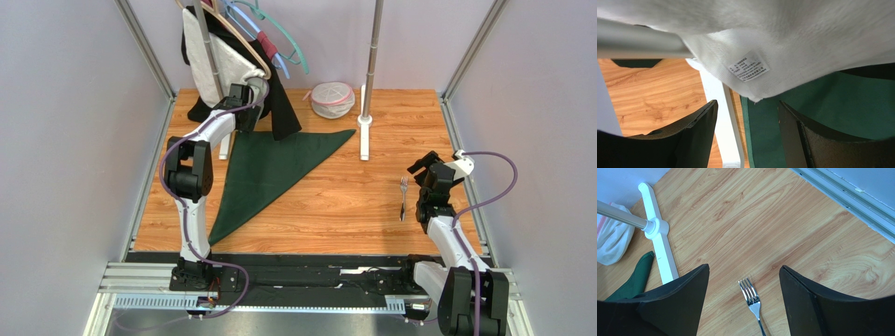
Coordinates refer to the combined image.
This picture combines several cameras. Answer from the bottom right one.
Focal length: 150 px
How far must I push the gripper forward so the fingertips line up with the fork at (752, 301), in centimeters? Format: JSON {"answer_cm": 1.3}
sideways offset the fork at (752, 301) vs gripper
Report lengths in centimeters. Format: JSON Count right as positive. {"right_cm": 1.5}
